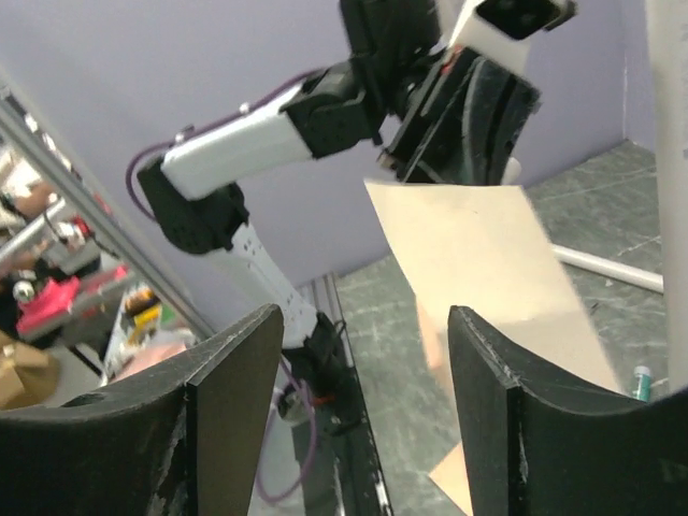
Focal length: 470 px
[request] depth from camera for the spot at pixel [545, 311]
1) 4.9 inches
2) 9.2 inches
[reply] 2
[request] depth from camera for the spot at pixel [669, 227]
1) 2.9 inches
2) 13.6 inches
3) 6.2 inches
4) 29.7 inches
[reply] 2
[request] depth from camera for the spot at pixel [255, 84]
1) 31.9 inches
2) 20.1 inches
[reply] 1
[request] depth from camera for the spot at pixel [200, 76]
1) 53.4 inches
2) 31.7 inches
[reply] 2
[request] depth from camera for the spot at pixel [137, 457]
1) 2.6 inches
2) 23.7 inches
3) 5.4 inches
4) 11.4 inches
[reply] 1
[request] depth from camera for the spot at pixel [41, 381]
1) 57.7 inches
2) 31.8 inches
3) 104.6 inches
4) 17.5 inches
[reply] 3
